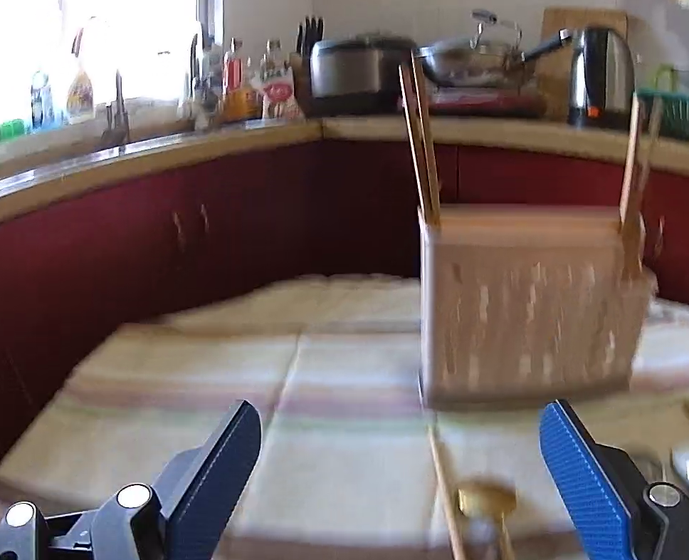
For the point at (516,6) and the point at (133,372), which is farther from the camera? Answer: the point at (516,6)
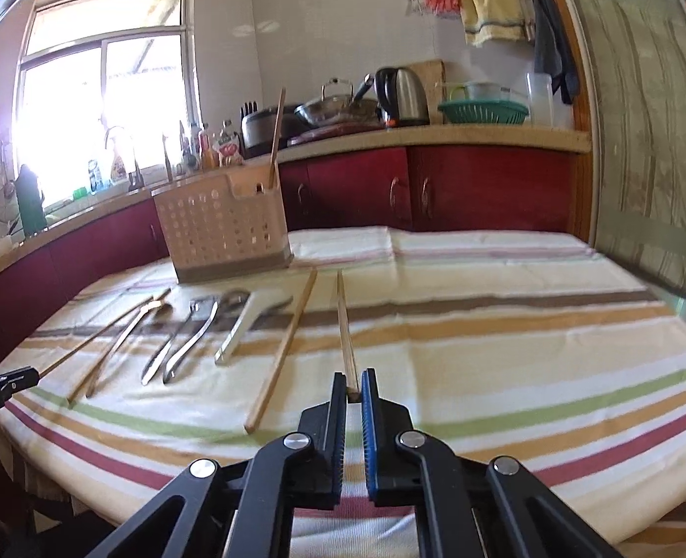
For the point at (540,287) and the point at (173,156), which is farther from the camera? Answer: the point at (173,156)
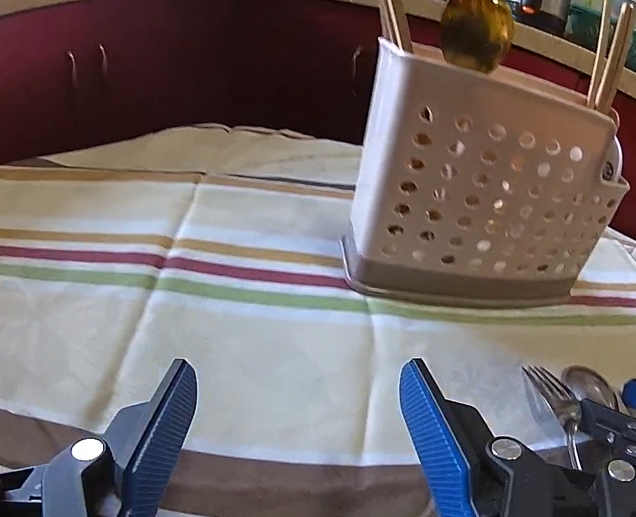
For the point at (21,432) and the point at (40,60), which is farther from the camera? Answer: the point at (40,60)
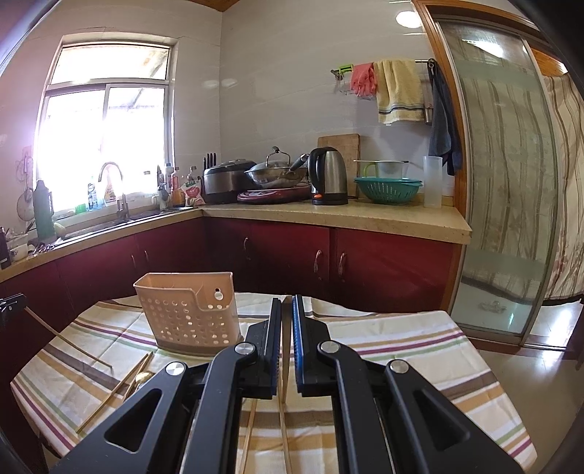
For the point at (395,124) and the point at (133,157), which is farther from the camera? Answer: the point at (133,157)
